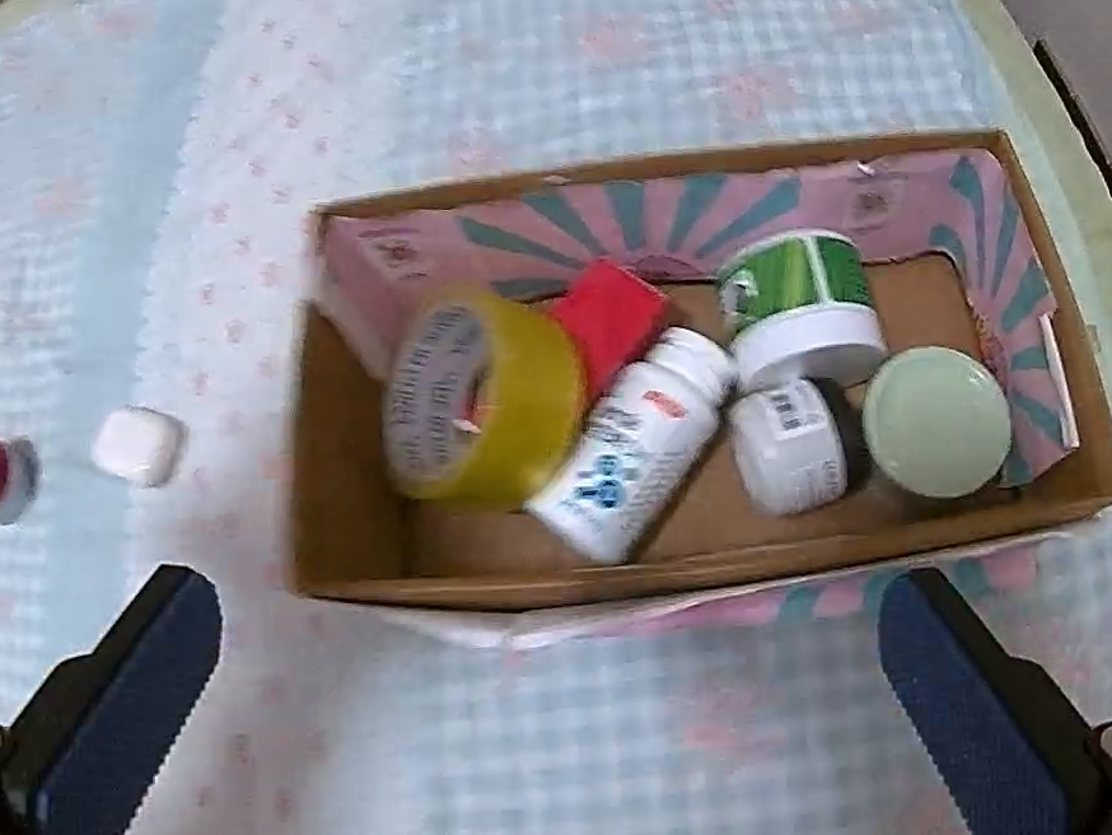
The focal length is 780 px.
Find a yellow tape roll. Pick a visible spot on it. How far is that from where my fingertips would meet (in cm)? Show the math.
Where the fingertips would meet: at (548, 574), depth ≈ 12.9 cm
Yellow tape roll: at (503, 359), depth ≈ 30.3 cm
Ahead = object depth - fingertip depth = 30.3 - 12.9 = 17.4 cm
Right of the fingertips ≈ -1.6 cm
Down from the fingertips ≈ -3.7 cm
Total distance = √(ahead² + right² + down²) = √(17.4² + (-1.6)² + (-3.7)²) = 17.9 cm
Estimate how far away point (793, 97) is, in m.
0.419
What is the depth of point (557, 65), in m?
0.460
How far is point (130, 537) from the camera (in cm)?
39.7
